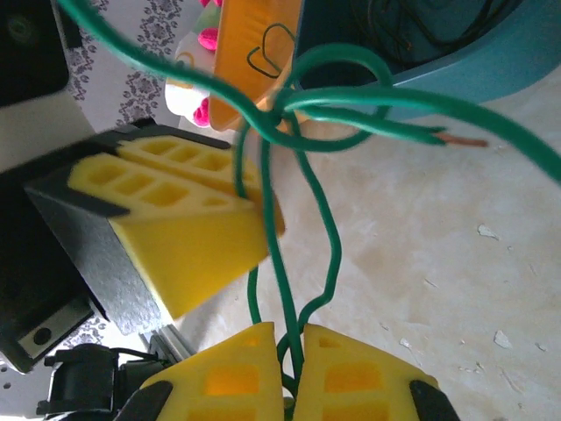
Prompt: Taking 0.05 metres as the threshold, is the point at (165, 278) beyond it from the camera?
Response: yes

Prompt: Taking 0.12 metres as the threshold, is the point at (413, 42) beyond it from the camera?
Response: yes

Prompt: Taking 0.2 metres as the threshold, is the point at (5, 92) beyond it from the camera?
Response: no

Prompt: Taking 0.6 metres as the threshold, is the point at (334, 189) beyond it from the camera?
Response: no

Prompt: Taking 0.3 metres as the threshold, is the point at (77, 114) beyond it from the camera?
Response: no

